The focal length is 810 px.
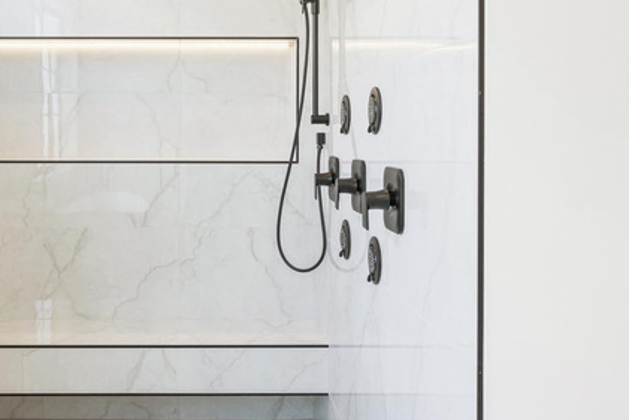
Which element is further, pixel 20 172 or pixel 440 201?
pixel 20 172

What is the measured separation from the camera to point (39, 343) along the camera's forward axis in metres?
2.85

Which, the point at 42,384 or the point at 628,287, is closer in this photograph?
the point at 628,287

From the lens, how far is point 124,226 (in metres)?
3.17

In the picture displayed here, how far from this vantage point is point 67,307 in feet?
10.3

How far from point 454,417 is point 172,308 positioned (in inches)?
74.0

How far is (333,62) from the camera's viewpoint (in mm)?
2746

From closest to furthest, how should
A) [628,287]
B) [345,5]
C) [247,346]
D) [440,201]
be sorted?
[628,287], [440,201], [345,5], [247,346]

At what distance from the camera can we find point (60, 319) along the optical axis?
3.14m

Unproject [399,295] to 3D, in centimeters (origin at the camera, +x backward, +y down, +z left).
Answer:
(-191, 19, -19)

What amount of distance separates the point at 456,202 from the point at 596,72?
1.17ft

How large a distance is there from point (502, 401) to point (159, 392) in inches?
71.5

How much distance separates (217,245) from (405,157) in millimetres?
1538

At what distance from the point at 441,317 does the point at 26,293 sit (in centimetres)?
208

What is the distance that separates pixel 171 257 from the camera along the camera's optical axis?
3198 millimetres

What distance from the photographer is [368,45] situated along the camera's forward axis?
2.17 metres

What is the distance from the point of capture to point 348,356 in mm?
2571

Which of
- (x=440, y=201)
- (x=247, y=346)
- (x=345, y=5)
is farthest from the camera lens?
(x=247, y=346)

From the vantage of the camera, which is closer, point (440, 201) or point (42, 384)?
point (440, 201)

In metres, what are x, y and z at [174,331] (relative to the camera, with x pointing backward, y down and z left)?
(-3.08, 0.46, 0.54)

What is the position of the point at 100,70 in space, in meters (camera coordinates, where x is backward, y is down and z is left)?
(-3.14, -0.56, 0.86)

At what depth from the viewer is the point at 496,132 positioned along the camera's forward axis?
4.30 ft

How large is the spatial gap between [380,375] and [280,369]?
0.92 m
